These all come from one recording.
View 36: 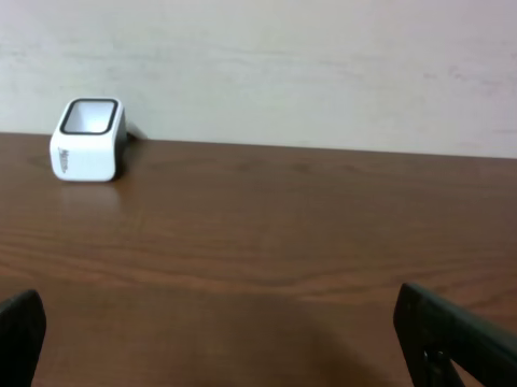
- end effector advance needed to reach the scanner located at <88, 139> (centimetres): 36.8
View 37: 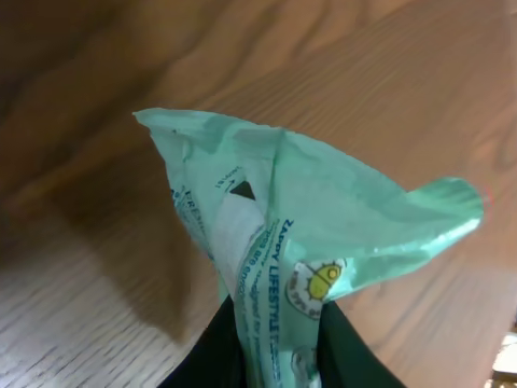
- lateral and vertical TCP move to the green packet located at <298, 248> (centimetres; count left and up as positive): (-0.6, +2.9)
